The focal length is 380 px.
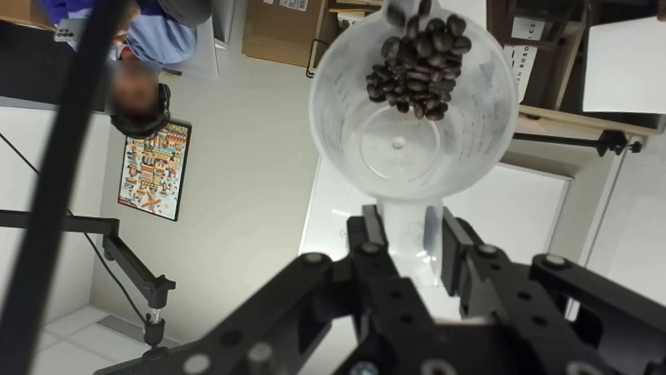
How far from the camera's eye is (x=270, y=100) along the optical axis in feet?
8.039

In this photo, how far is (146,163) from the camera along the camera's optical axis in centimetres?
264.0

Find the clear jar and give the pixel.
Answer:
[400,171]

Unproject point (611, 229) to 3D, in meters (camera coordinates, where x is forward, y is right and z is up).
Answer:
(2.025, 1.475, -0.225)

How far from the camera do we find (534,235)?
7.365ft

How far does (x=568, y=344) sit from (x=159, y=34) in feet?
5.059

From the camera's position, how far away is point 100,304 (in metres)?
2.984

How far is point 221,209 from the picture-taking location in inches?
102.48

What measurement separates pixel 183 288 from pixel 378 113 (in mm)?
2896

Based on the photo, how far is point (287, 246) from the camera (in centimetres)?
256.5

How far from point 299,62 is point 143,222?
63.52 inches

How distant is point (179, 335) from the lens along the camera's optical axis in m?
2.809

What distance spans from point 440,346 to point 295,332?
42 mm

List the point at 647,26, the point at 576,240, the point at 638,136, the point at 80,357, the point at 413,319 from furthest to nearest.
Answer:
1. the point at 80,357
2. the point at 576,240
3. the point at 638,136
4. the point at 647,26
5. the point at 413,319

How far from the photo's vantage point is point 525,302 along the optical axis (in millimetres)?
96

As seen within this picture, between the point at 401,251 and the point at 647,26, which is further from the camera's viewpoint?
the point at 647,26

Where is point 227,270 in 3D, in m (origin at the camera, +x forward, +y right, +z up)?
(2.658, -0.735, -0.575)

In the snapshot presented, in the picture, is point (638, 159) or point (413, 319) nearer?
point (413, 319)
